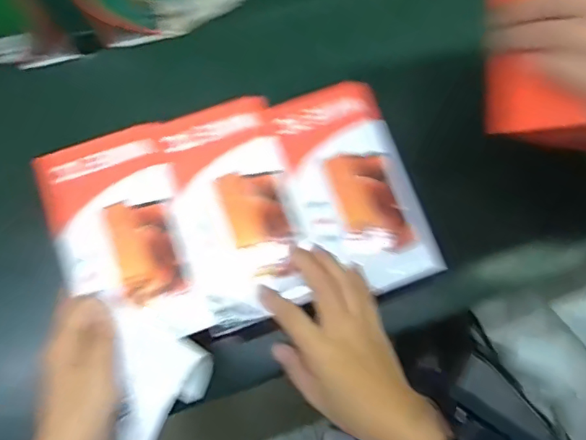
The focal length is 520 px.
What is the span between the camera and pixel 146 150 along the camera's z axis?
17.86 inches

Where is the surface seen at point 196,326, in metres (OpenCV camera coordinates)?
(-0.071, 0.081, 0.420)

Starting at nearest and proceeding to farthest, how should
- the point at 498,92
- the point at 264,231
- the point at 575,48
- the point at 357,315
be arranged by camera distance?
1. the point at 575,48
2. the point at 498,92
3. the point at 357,315
4. the point at 264,231

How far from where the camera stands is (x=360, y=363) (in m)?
0.35

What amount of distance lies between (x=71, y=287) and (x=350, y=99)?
272 millimetres

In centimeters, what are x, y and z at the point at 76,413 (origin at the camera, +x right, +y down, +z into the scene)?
(-13.8, 12.4, 36.9)

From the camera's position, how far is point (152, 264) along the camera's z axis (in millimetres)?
434

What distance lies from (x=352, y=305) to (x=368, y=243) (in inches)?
2.79

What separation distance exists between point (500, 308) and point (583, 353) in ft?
0.39

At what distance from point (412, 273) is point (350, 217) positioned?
0.07 metres

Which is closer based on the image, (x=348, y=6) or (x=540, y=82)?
(x=540, y=82)

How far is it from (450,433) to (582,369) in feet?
1.40

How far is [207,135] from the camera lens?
1.477 ft

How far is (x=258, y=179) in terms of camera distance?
434 mm

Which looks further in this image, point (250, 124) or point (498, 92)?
point (250, 124)

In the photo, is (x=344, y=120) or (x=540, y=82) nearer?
(x=540, y=82)

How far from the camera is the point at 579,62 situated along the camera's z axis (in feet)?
0.82

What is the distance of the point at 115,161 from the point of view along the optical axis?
17.85 inches

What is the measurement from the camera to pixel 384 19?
1.777 feet

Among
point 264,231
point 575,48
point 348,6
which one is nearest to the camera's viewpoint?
point 575,48

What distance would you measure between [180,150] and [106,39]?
16.9 centimetres

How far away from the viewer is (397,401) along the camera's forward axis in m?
0.34

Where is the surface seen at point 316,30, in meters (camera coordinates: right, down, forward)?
(0.027, -0.206, 0.558)
